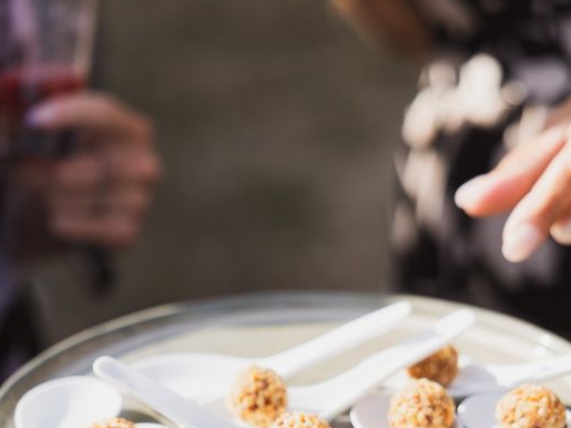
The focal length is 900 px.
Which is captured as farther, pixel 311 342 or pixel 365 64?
pixel 365 64

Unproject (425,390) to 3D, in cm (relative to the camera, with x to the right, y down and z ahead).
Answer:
(8, 11, 54)

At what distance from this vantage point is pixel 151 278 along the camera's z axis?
2.32m

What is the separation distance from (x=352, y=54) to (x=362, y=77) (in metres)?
0.14

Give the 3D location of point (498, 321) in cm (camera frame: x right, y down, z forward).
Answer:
(15, 8, 64)

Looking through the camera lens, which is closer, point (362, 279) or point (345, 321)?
point (345, 321)

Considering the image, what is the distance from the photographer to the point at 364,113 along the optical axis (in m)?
3.09

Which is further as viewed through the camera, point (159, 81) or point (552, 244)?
point (159, 81)

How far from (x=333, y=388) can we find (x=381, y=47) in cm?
80

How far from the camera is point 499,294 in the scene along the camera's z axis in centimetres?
96

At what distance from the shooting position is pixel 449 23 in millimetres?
1027

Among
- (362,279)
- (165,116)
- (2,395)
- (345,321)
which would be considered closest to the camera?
(2,395)

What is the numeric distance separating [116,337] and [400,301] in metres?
0.21

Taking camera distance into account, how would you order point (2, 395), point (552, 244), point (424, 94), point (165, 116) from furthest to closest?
point (165, 116) → point (424, 94) → point (552, 244) → point (2, 395)

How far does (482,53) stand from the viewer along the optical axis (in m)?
0.98

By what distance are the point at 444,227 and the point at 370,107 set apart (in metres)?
2.15

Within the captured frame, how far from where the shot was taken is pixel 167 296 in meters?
2.25

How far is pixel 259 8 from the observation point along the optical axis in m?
3.57

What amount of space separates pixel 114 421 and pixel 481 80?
61 cm

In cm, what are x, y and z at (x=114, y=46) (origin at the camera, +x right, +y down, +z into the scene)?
(-61, -60, 321)

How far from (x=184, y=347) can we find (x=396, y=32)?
648mm

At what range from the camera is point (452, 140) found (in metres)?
0.99

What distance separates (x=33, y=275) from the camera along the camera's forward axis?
104cm
